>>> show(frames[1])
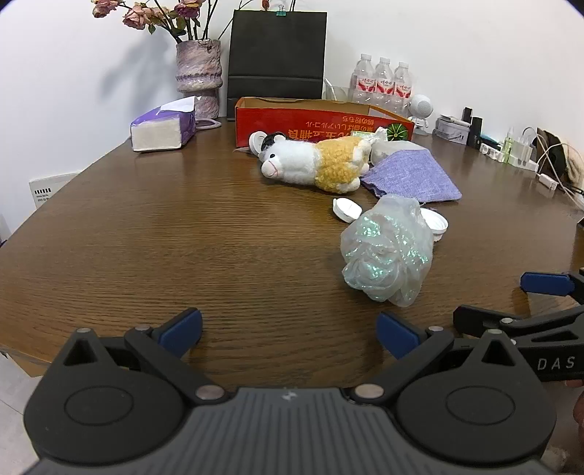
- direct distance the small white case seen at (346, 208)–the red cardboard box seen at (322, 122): 10 inches
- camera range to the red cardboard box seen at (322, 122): 17 inches
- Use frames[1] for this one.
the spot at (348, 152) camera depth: 11 inches
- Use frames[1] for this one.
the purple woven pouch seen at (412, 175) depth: 13 inches
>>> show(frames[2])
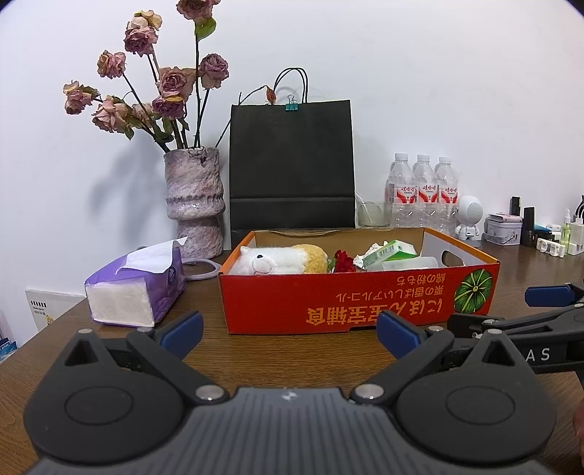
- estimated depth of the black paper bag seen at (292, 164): 21 inches
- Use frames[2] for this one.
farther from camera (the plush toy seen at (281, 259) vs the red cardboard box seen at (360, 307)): The plush toy
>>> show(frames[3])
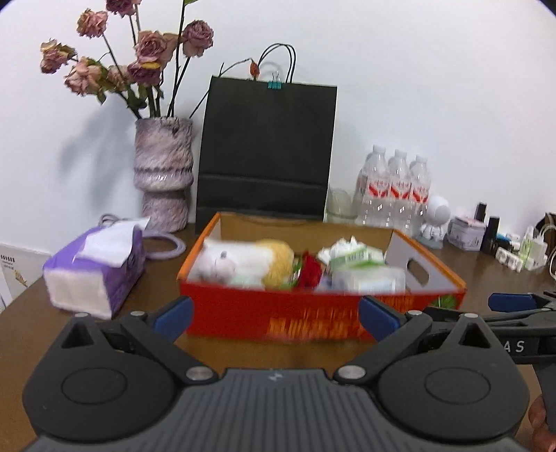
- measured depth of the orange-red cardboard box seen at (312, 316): 10 inches
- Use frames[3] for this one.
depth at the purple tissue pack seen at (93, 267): 9 inches
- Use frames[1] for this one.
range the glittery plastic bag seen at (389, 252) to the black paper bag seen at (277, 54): 26 inches
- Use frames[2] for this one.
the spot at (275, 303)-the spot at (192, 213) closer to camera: The spot at (275, 303)
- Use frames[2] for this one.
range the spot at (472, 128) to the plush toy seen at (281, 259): 27 inches
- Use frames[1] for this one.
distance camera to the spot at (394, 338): 5 inches
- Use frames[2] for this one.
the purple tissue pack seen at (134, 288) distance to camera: 11 inches
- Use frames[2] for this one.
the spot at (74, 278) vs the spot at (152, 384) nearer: The spot at (152, 384)
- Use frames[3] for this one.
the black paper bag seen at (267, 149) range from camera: 19 inches
